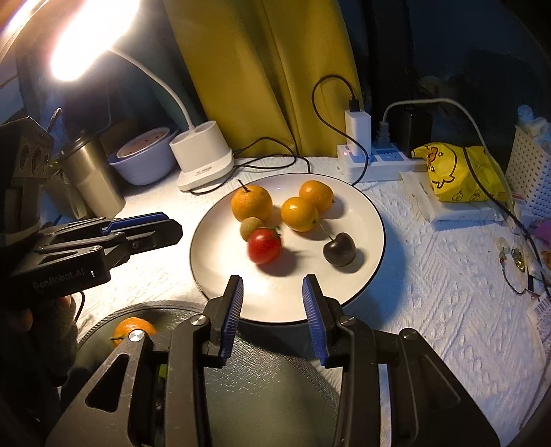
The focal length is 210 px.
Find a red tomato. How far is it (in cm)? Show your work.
Pixel: (263, 246)
Endpoints: (260, 227), (267, 263)
Size in the image = √((267 - 260)² + (263 - 227)²) = 37 px
True size ≈ 3.1 cm
Distance = focal length · true size / size in the image = 210 · 3.1 / 37 = 17.6 cm
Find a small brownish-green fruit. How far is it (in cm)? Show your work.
Pixel: (249, 227)
Endpoints: (240, 234), (258, 219)
Size in the image = √((258 - 240)² + (234 - 219)²) = 23 px
True size ≈ 2.2 cm
Distance = focal length · true size / size in the image = 210 · 2.2 / 23 = 20.1 cm
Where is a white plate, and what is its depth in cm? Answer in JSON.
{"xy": [365, 272], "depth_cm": 14.8}
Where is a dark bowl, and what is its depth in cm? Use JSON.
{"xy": [261, 378], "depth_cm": 12.0}
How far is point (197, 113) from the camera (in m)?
0.325
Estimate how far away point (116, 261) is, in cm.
9.4
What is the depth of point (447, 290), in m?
0.132
